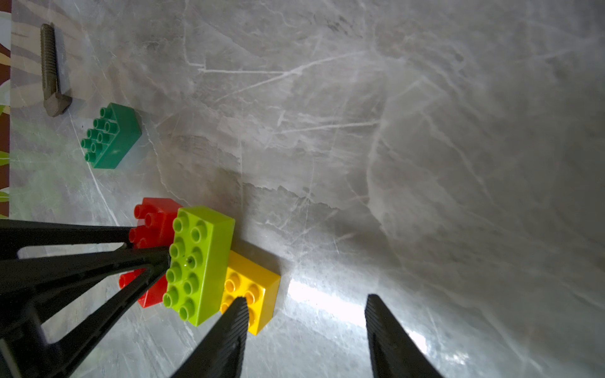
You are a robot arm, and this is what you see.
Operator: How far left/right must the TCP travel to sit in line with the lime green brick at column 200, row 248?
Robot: Left by 2.5 inches.
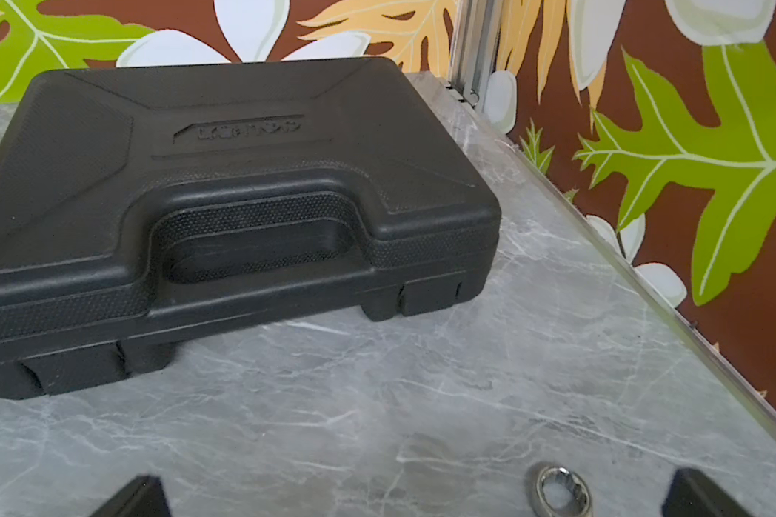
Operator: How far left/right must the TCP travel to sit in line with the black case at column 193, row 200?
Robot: Left by 3.8 inches.
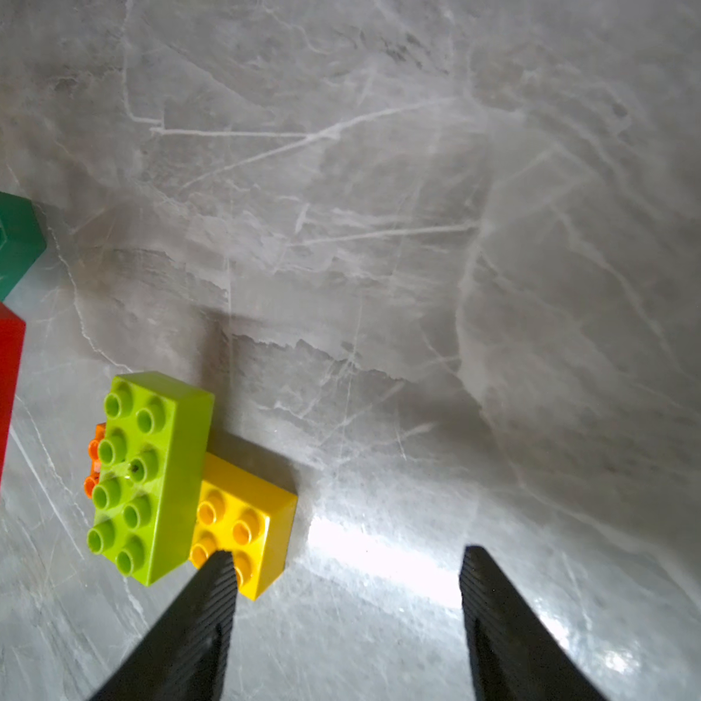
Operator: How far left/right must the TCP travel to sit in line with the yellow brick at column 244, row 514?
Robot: Left by 1.4 inches.
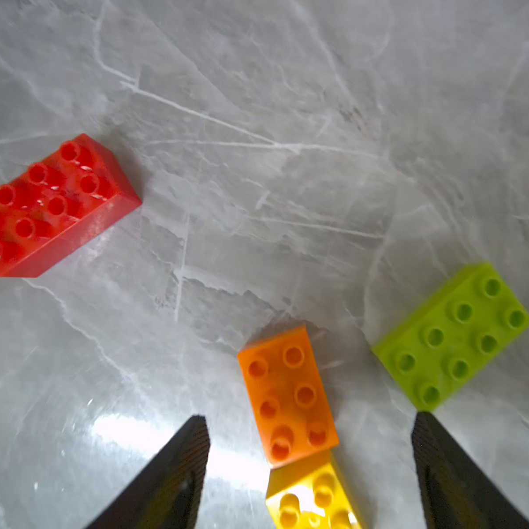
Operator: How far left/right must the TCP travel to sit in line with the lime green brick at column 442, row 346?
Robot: Right by 2.3 inches.
